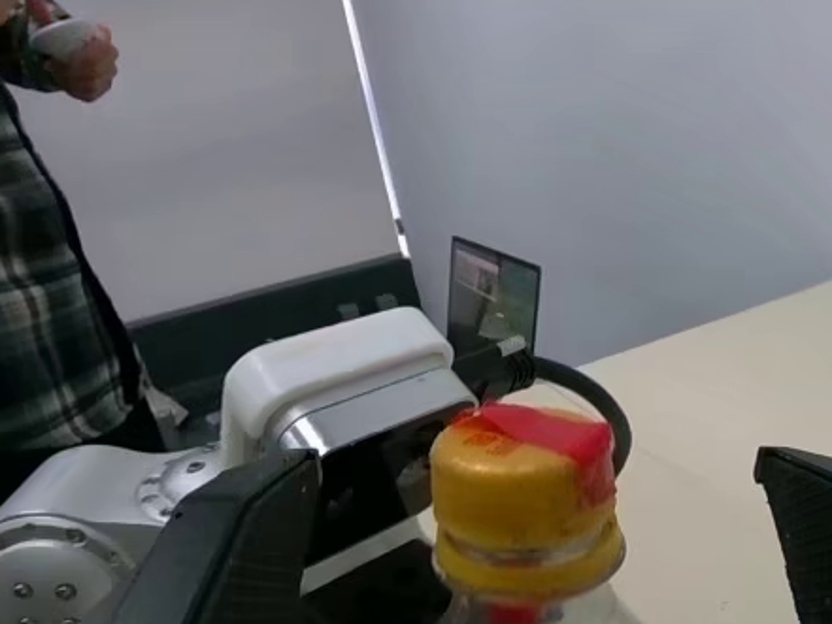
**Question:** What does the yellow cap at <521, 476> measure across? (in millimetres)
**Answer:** 24 mm.

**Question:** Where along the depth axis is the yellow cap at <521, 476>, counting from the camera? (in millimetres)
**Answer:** 93 mm.

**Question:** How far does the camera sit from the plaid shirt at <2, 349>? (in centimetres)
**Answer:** 69.2 cm.

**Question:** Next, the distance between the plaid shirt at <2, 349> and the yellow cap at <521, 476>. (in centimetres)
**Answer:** 74.1 cm.

